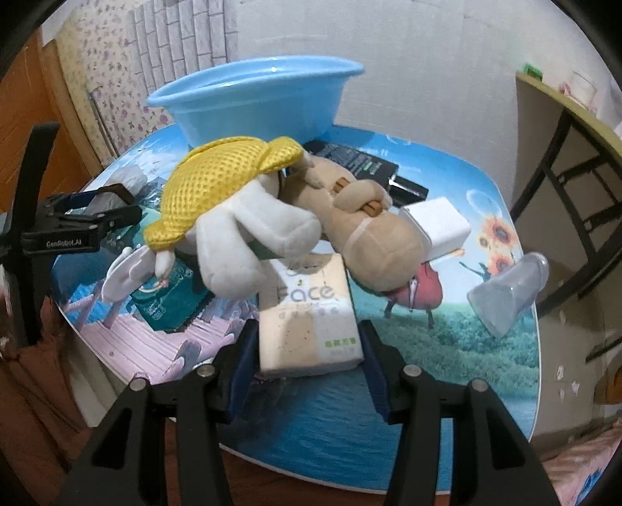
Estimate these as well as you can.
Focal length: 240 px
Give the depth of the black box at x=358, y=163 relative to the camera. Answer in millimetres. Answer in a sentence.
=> In this image, the depth of the black box at x=358, y=163 is roughly 187 mm.
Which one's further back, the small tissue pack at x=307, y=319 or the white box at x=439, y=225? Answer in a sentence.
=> When the small tissue pack at x=307, y=319 and the white box at x=439, y=225 are compared by camera distance, the farther is the white box.
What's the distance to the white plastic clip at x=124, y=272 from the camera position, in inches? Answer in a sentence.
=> In camera coordinates, the white plastic clip at x=124, y=272 has a depth of 4.8 in.
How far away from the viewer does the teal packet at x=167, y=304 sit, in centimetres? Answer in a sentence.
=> The teal packet at x=167, y=304 lies at roughly 13.0 cm from the camera.
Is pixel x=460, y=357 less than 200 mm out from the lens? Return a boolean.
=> True
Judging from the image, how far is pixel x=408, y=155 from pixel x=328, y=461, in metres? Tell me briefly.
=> The straight-line distance between pixel x=408, y=155 and pixel x=328, y=461 is 0.301 m.
